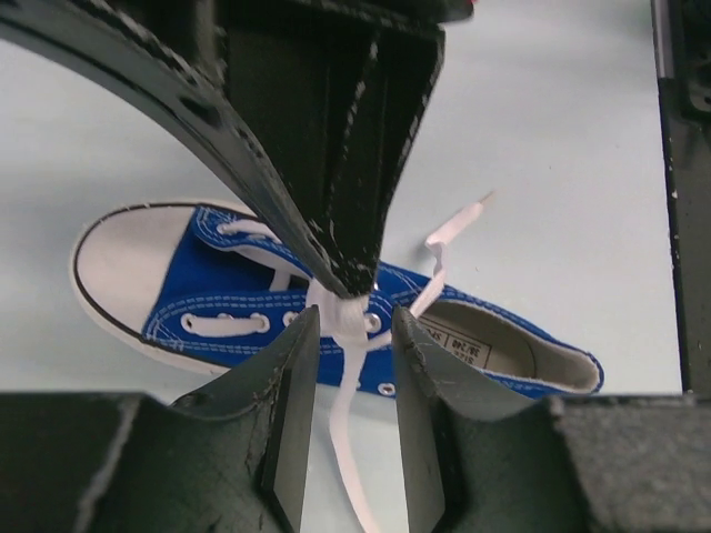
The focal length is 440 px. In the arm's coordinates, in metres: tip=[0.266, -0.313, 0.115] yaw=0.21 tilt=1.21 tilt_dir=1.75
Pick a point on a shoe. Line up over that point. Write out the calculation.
Shoe: at (191, 282)
Spot straight below the gripper: (349, 334)
Error right in the picture ≈ -0.074 m
Error up in the picture ≈ 0.029 m
Picture right, in the arm's axes = (cos(yaw), sin(yaw)) = (cos(0.21), sin(0.21)) = (0.978, 0.208)
Picture up, in the arm's axes = (-sin(yaw), cos(yaw)) = (-0.208, 0.978)
Move = error right × picture right + error up × picture up = -0.074 × (0.978, 0.208) + 0.029 × (-0.208, 0.978) = (-0.078, 0.013) m
Target = tip + move = (0.266, -0.313) + (-0.078, 0.013) = (0.188, -0.300) m
Length of the move = √((-0.078)² + 0.013²) = 0.079 m
Lined up already (within 0.02 m)? 0.079 ≥ 0.02, so no
